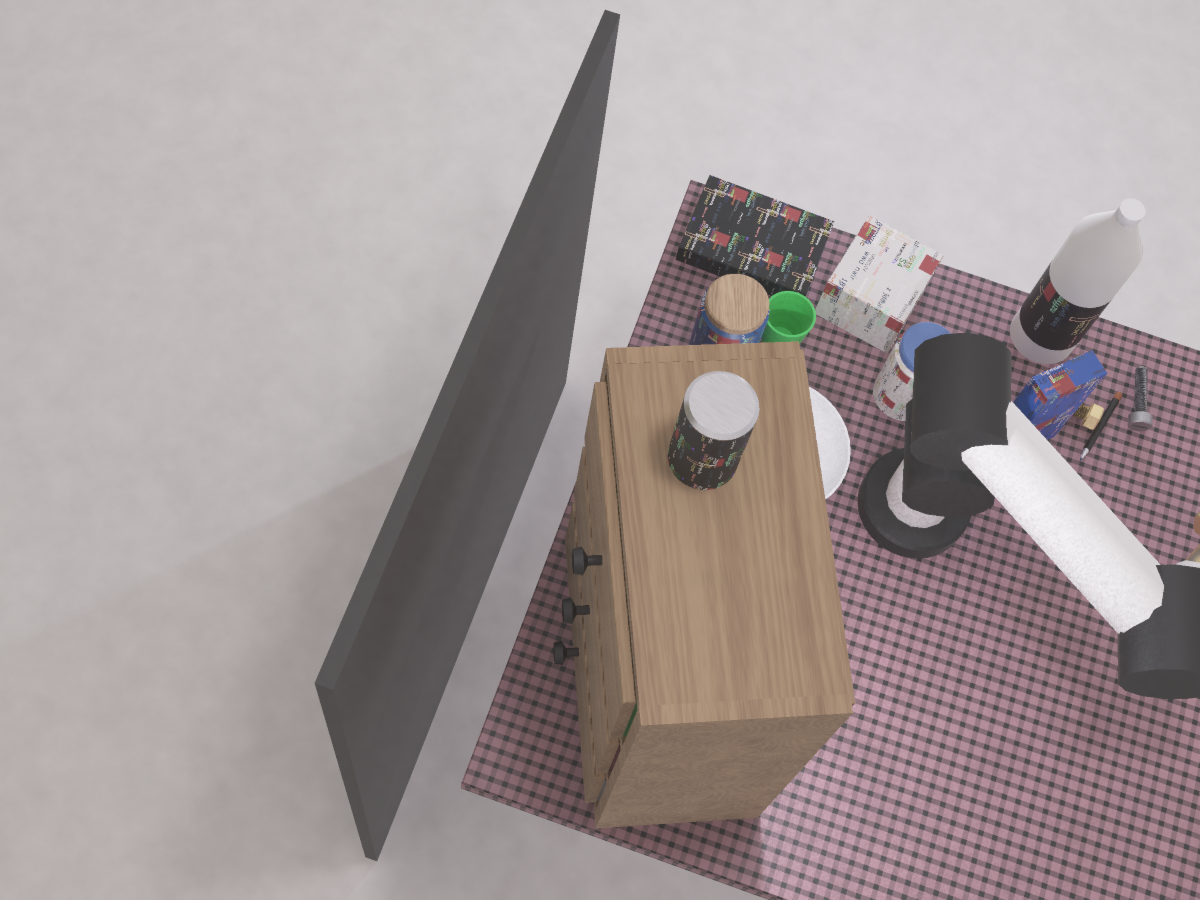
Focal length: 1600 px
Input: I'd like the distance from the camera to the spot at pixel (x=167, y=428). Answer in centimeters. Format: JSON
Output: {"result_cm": 279}
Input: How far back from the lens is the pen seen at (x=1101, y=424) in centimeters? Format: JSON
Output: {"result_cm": 208}
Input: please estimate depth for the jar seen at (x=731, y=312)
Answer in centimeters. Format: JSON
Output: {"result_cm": 193}
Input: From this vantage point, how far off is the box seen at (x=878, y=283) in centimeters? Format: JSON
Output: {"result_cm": 205}
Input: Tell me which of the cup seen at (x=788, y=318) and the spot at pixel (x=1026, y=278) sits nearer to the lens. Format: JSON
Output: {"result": "cup seen at (x=788, y=318)"}
